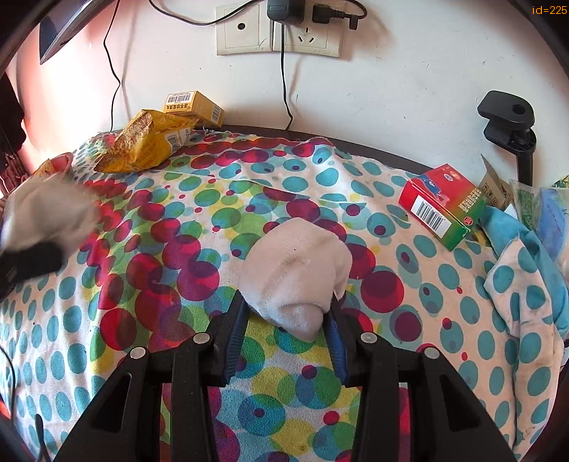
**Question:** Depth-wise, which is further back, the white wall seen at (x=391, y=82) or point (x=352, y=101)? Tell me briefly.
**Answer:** Point (x=352, y=101).

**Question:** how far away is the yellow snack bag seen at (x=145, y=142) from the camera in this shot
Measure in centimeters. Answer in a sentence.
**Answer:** I'd say 18.1 centimeters.

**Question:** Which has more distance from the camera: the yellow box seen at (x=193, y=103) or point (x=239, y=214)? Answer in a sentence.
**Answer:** I think the yellow box seen at (x=193, y=103).

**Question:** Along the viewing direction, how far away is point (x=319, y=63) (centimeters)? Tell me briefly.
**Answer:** 20.2 centimeters.

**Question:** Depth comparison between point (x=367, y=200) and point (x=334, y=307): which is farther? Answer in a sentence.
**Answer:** Point (x=367, y=200) is the more distant one.

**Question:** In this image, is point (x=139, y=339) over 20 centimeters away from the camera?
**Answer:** No.

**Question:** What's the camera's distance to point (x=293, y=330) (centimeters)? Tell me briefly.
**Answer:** About 9.1 centimeters.

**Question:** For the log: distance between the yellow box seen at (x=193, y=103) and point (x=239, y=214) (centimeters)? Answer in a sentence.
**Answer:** It comes to 16.4 centimeters.

